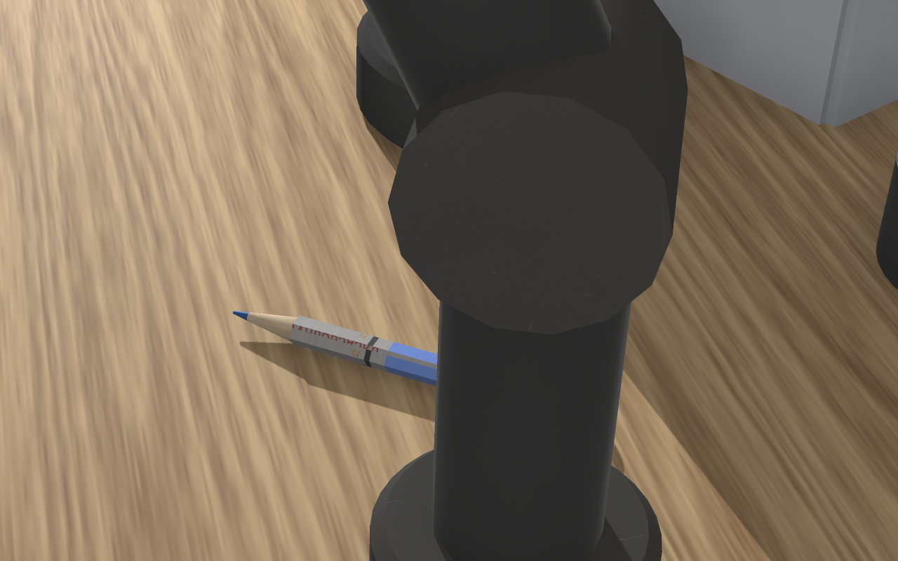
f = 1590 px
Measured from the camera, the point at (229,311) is 55.6 centimeters away.
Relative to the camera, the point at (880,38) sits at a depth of 67.0 centimeters.
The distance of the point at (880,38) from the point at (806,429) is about 22.6 centimeters.
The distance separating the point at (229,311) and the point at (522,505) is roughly 19.5 centimeters.
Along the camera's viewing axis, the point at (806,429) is 51.4 centimeters out.
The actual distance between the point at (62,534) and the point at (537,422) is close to 16.5 centimeters.
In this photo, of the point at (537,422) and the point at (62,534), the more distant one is the point at (62,534).
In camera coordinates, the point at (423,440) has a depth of 50.3 centimeters.
